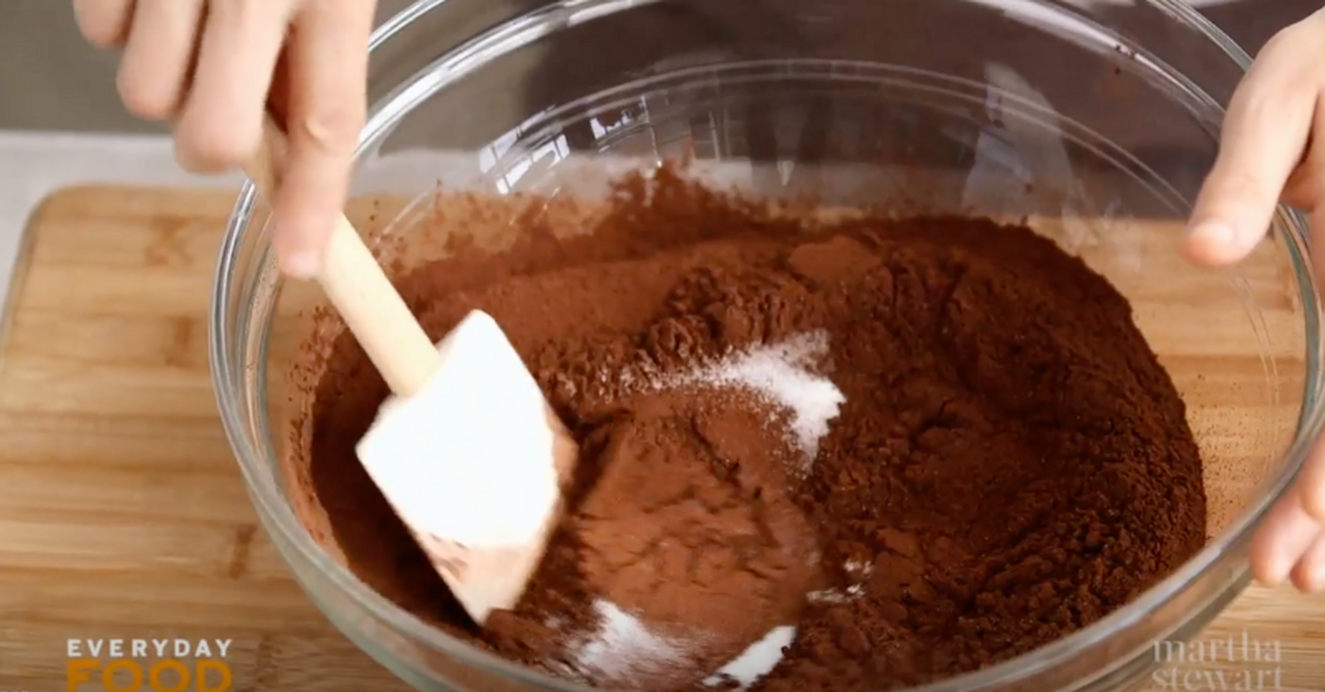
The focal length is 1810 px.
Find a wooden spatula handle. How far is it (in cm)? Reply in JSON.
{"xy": [358, 287], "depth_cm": 53.4}
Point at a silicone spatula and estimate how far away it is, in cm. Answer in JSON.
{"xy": [449, 427], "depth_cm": 57.4}
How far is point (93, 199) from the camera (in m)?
0.70
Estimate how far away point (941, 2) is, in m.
0.66
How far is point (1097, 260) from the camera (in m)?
0.66
